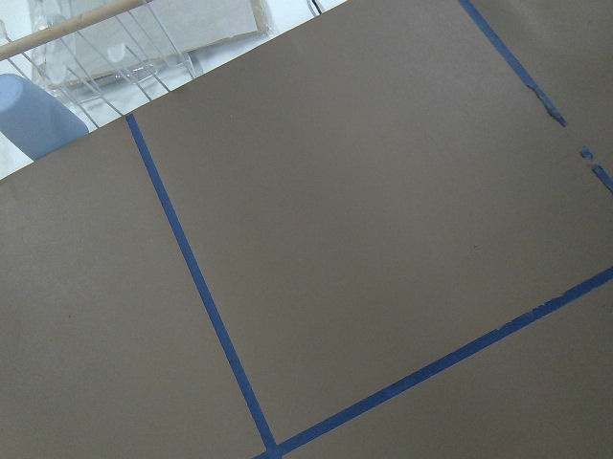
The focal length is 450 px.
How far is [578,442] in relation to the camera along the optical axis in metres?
0.38

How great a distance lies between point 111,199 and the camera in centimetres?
49.2

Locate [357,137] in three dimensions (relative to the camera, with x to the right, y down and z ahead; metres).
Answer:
(0.054, -0.102, 0.476)

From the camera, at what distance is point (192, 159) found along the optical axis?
49.3 cm

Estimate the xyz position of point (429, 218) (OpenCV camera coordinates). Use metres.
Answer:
(0.122, -0.014, 0.444)

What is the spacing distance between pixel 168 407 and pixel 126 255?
0.16 m

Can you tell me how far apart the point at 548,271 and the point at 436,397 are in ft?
0.52

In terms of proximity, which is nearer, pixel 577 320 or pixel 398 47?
pixel 577 320

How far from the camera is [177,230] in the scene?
0.47m

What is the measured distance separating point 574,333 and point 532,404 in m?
0.07

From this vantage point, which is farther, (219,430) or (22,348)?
(22,348)

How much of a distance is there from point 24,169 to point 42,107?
7.7cm

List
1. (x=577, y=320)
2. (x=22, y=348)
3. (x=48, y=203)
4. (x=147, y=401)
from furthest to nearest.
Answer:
(x=48, y=203), (x=22, y=348), (x=147, y=401), (x=577, y=320)

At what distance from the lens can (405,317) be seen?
0.42m

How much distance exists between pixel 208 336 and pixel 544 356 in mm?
312

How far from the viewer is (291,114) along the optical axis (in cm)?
49.3

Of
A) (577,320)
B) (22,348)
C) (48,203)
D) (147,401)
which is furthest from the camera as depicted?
(48,203)

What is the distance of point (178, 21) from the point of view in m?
0.63

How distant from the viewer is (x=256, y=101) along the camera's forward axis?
1.647ft

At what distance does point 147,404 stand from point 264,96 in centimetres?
34.6

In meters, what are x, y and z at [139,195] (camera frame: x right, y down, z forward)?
(-0.184, -0.040, 0.489)

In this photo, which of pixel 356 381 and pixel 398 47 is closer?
pixel 356 381

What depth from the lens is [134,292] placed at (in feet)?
1.51
